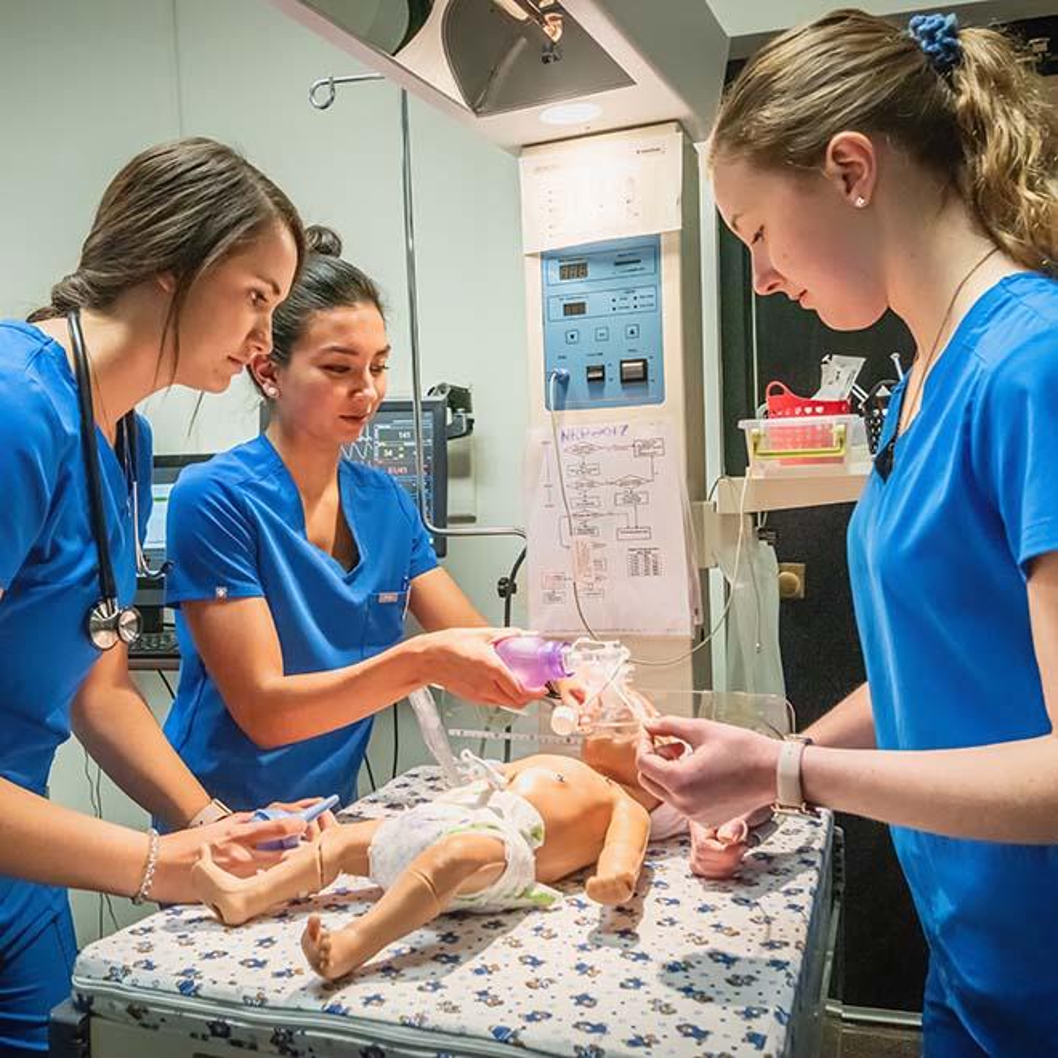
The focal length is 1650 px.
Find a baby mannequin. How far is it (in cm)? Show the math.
Position in the image: (462, 853)
Endpoints: (222, 917), (654, 802)
Size in pixels = √((654 - 222)² + (917 - 802)²) = 447 px
Physical size ≈ 44.7 cm
Depth = focal length · physical size / size in pixels = 1650 · 44.7 / 447 = 165.0 cm
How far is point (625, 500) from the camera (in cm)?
228.6
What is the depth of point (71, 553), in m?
1.65
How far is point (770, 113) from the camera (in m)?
1.49
